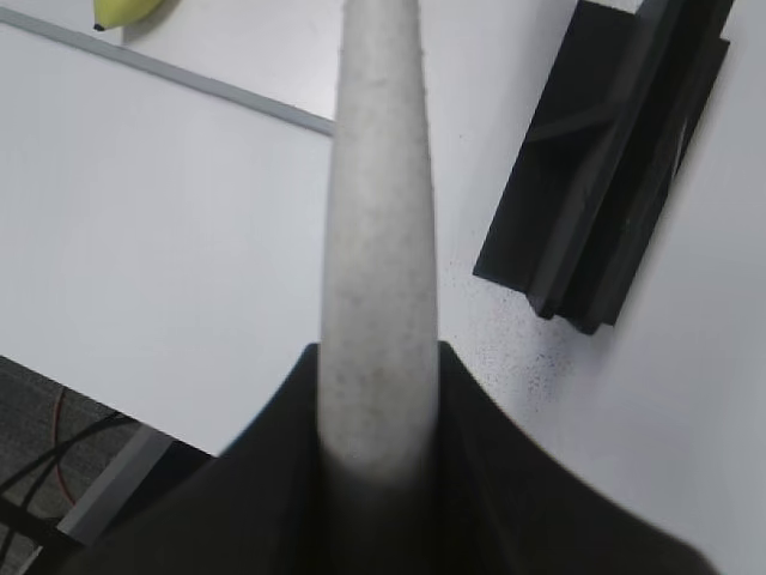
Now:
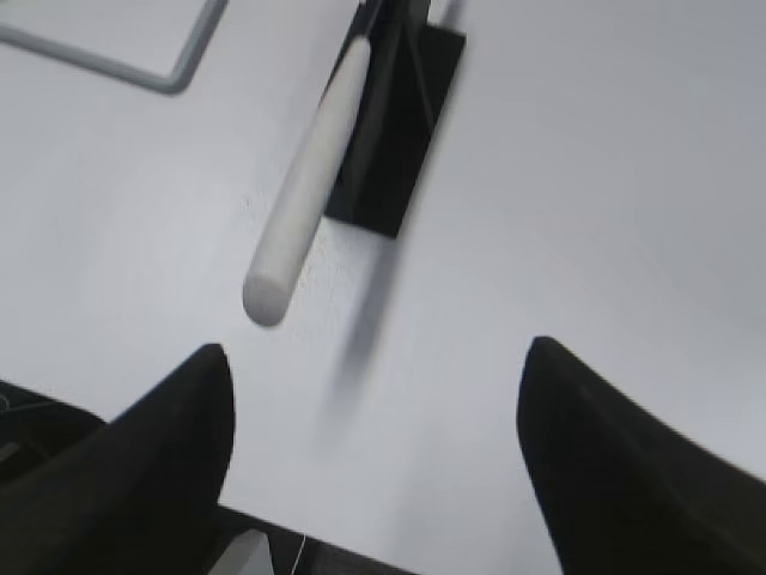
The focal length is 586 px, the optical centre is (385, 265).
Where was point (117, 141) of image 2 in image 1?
[298, 209]
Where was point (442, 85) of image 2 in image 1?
[688, 129]
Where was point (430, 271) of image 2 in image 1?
[656, 372]
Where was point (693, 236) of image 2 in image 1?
out of view
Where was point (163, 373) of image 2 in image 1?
hidden
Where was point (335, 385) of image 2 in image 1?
hidden
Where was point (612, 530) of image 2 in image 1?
on the gripper
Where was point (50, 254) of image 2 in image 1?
[244, 332]
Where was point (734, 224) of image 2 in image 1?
out of view
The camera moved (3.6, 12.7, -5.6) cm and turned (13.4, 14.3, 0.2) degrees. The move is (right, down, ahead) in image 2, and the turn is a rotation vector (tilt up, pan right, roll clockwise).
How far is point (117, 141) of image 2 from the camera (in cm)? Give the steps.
Same point in image 1: (298, 209)
Lens distortion: small
Corrected for the turn = (298, 209) rotated by (-13.4, -14.3, -0.2) degrees = (138, 349)
Parallax in y = 349 - 141 = 208 px
Pixels from centre = 349 - 265 = 84 px
Depth = (focal length * move down - pixels from centre * move ahead) / parallax = (586 * 12.7 - 84 * (-5.6)) / 208 = (7442.2 - (-470.4)) / 208 = 7912.6 / 208 = 38.0 cm
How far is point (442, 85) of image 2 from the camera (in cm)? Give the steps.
Same point in image 1: (688, 129)
Lens distortion: small
Corrected for the turn = (688, 129) rotated by (-13.4, -14.3, -0.2) degrees = (515, 274)
Parallax in y = 274 - 85 = 189 px
Pixels from centre = 274 - 265 = 9 px
Depth = (focal length * move down - pixels from centre * move ahead) / parallax = (586 * 12.7 - 9 * (-5.6)) / 189 = (7442.2 - (-50.4)) / 189 = 7492.6 / 189 = 39.6 cm
